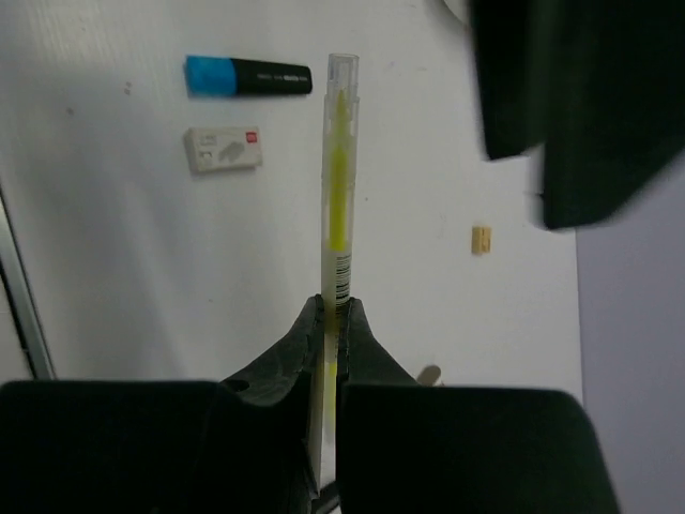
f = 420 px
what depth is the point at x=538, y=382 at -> That's 63.5 centimetres.
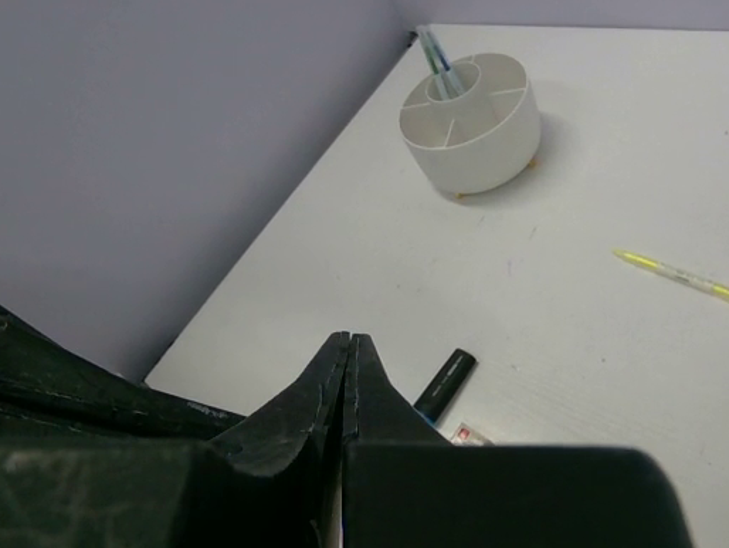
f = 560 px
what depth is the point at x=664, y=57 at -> That's 63.4 centimetres.
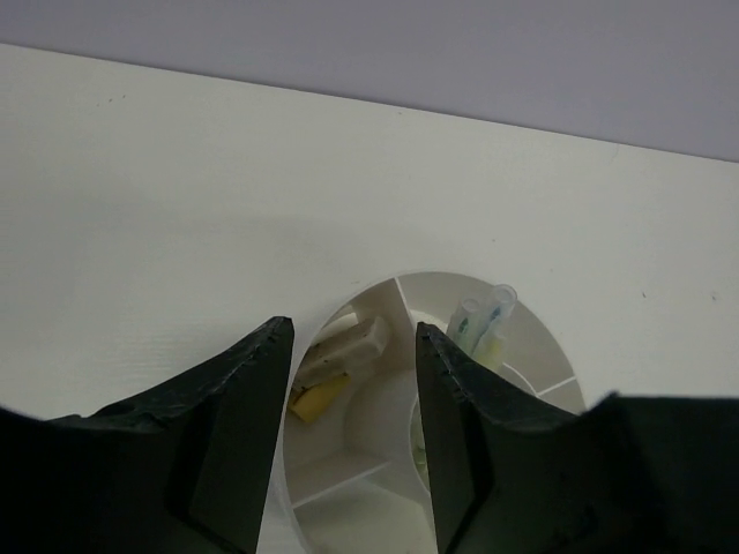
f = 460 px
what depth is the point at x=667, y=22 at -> That's 28.8 centimetres.
